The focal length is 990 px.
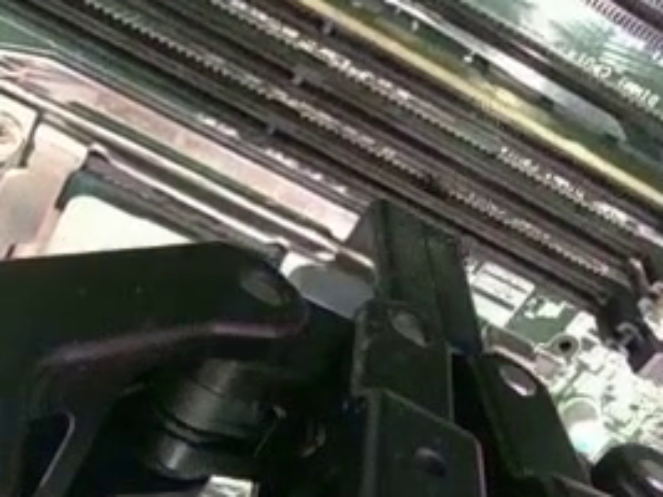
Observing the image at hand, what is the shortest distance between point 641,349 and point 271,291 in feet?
0.294

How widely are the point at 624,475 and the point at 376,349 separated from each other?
0.034 metres

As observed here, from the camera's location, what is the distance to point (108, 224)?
18.1 cm

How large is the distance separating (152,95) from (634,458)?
10.3 cm

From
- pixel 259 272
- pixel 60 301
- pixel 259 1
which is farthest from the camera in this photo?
pixel 259 1

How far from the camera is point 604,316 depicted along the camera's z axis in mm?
185

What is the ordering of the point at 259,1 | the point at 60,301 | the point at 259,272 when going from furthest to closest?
the point at 259,1, the point at 259,272, the point at 60,301

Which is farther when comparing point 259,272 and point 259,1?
point 259,1

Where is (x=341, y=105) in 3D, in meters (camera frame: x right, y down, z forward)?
(0.002, -0.024, 0.172)

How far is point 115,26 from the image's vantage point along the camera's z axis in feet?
0.549

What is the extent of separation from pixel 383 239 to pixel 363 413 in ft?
0.177

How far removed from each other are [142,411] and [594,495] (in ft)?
0.163

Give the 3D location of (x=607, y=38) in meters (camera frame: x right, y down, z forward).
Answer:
(0.046, -0.035, 0.167)

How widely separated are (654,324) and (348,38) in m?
0.075

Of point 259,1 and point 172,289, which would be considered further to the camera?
point 259,1

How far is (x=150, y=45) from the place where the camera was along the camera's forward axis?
0.552ft

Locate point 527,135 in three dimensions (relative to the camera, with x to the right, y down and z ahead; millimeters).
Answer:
(34, -20, 173)

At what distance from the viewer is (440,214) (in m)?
0.183

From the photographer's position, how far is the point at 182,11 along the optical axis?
16.4 centimetres

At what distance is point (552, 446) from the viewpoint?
0.116 m

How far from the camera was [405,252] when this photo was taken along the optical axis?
14.8 cm

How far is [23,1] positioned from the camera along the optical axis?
0.543 feet
